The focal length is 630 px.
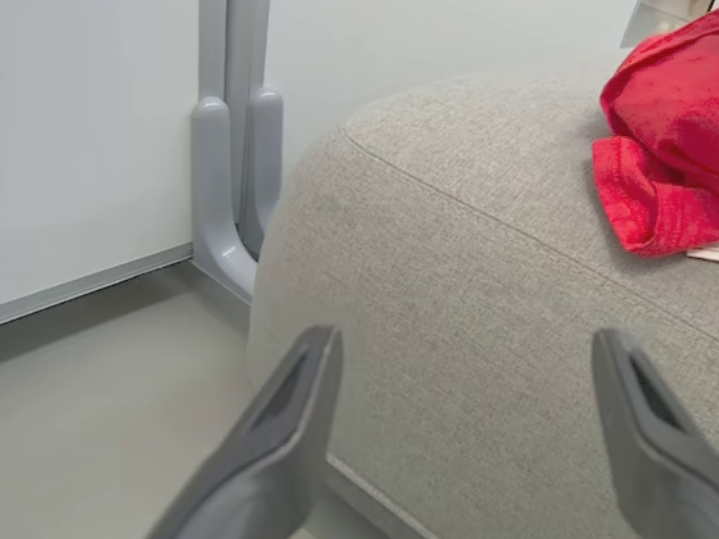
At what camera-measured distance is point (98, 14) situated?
0.498m

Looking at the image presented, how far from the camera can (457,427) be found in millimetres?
332

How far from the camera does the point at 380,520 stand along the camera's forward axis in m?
0.418

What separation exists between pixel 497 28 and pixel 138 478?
0.719 m

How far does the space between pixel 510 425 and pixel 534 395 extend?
2.2 centimetres

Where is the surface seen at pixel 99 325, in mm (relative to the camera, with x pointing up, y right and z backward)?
(-55, -245, -632)

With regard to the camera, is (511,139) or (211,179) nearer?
(511,139)

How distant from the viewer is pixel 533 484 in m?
0.309

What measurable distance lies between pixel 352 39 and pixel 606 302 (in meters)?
0.495

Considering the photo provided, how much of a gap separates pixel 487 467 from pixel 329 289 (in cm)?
13.7

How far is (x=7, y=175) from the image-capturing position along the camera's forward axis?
50.7cm

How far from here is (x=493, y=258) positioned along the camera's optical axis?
323mm

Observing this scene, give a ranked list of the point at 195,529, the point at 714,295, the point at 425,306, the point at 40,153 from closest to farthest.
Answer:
1. the point at 195,529
2. the point at 714,295
3. the point at 425,306
4. the point at 40,153

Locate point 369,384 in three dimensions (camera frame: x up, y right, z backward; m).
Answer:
(-0.068, 0.006, -0.368)

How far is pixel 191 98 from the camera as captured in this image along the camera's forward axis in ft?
1.929

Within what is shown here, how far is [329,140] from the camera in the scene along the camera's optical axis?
0.402 meters

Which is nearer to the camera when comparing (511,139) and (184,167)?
(511,139)

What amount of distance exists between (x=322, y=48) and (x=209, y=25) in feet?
0.455

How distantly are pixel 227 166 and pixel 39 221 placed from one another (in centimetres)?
17.0

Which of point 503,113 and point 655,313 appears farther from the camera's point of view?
point 503,113

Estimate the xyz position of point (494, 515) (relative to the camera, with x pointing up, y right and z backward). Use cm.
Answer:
(-13.7, 7.5, -33.3)

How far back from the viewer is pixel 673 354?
0.275 metres

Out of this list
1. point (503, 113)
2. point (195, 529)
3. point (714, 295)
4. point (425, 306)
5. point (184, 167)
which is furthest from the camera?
point (184, 167)
